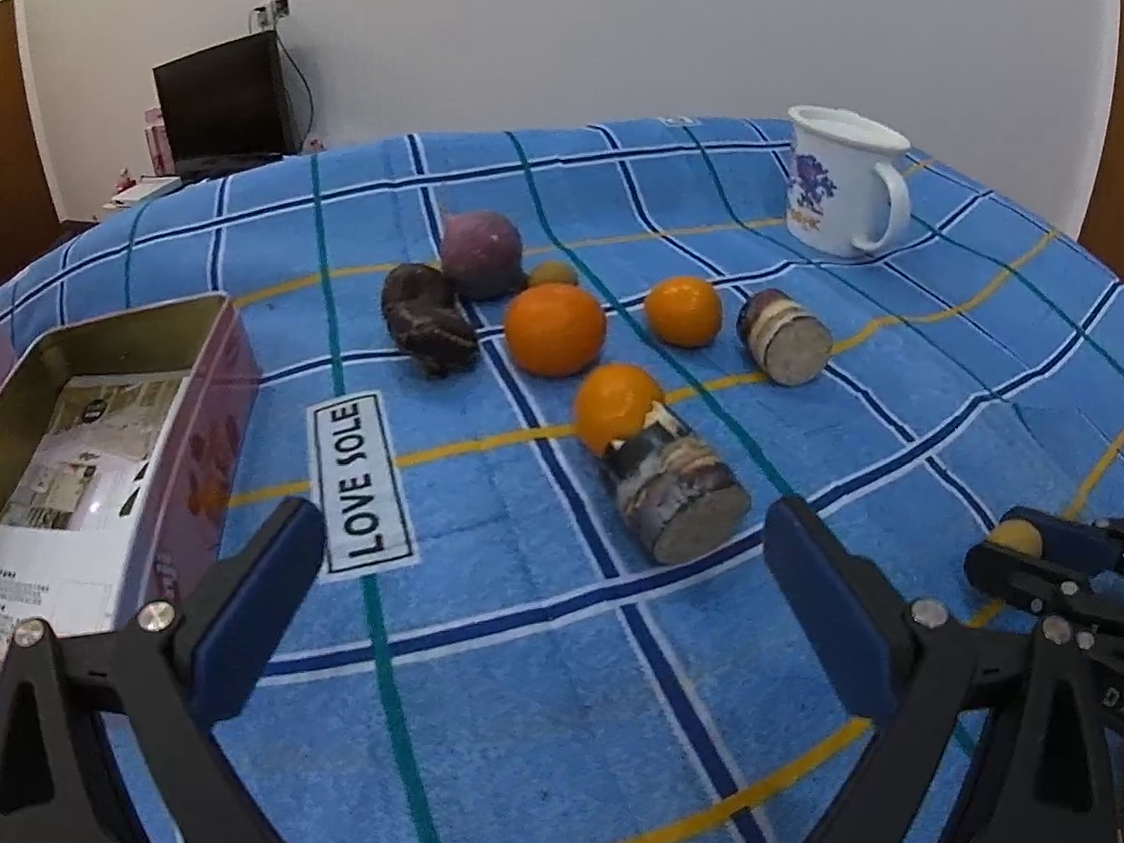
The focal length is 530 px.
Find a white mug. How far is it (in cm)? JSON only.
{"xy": [850, 201], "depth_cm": 32.5}
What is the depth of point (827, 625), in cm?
7.5
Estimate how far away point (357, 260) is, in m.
0.322
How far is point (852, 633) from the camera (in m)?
0.066
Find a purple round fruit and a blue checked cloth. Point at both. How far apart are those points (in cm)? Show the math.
Purple round fruit: at (482, 248), depth ≈ 27.8 cm
Blue checked cloth: at (531, 703), depth ≈ 12.7 cm
Difference in the image plane ≈ 15.7 cm
Depth difference = 27.8 − 12.7 = 15.1 cm
Distance = √(difference in the image plane² + depth difference²) = √(15.7² + 15.1²) = 21.8 cm
